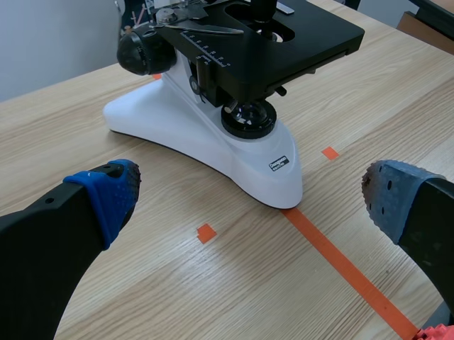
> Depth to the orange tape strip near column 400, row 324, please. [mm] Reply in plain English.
It's roughly 271 millimeters from the lens.
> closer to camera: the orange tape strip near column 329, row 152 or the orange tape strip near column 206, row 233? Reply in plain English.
the orange tape strip near column 206, row 233
